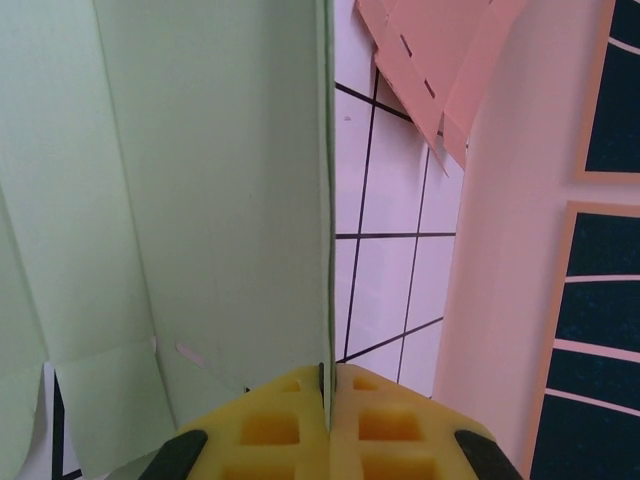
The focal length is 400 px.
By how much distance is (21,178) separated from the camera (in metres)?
0.136

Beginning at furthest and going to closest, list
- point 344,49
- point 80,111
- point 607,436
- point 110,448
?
1. point 607,436
2. point 344,49
3. point 110,448
4. point 80,111

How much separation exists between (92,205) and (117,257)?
0.025 m

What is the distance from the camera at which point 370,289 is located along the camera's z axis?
0.328 meters

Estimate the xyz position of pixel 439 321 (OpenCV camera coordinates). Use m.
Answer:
(0.139, 0.090, 0.459)

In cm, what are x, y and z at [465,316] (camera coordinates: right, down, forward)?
(18.1, 9.0, 48.8)

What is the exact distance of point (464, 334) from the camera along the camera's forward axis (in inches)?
19.28

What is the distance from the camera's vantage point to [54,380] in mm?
155

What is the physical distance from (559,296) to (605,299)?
0.041 meters

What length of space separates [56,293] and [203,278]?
56 millimetres

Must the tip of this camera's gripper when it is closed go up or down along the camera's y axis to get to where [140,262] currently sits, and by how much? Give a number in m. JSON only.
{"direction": "up", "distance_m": 0.026}

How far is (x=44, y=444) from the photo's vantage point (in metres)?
0.155

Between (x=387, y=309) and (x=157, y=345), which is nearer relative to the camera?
(x=157, y=345)

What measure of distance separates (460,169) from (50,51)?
392 mm

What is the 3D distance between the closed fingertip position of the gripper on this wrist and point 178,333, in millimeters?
113

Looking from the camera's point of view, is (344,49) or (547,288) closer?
(344,49)

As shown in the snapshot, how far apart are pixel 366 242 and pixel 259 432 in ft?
0.817

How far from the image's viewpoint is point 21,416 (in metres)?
0.147

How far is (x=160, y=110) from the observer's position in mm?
150

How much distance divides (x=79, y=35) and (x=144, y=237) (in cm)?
8.1

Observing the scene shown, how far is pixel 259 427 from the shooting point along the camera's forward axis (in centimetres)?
7.1

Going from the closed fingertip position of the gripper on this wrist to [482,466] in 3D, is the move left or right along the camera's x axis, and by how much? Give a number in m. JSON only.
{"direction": "right", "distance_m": 0.020}

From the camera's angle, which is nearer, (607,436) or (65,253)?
(65,253)

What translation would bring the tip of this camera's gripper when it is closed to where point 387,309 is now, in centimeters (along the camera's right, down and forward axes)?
(5.9, 2.4, 26.3)

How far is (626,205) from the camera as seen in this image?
0.387m

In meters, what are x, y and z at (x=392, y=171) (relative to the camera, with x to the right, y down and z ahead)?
(0.060, -0.060, 0.327)

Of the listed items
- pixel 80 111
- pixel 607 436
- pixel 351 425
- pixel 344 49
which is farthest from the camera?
pixel 607 436
